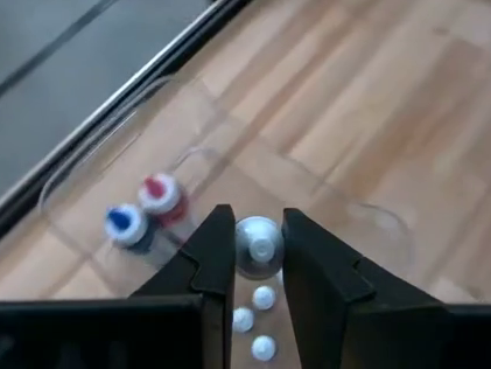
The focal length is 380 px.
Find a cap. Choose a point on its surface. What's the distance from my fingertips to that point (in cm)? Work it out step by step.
Where the fingertips would meet: pixel (267, 227), depth: about 11.0 cm
Cap: pixel (257, 235), depth: about 9.7 cm
Forward = object depth - fingertip depth = 9.7 - 11.0 = -1.3 cm
Right of the fingertips: about -0.4 cm
Down from the fingertips: about 0.0 cm
Distance = sqrt(forward^2 + right^2 + down^2) = sqrt((-1.3)^2 + (-0.4)^2 + 0.0^2) = 1.4 cm
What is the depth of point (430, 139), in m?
0.389
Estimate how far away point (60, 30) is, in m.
1.837
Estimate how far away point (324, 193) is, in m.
0.380
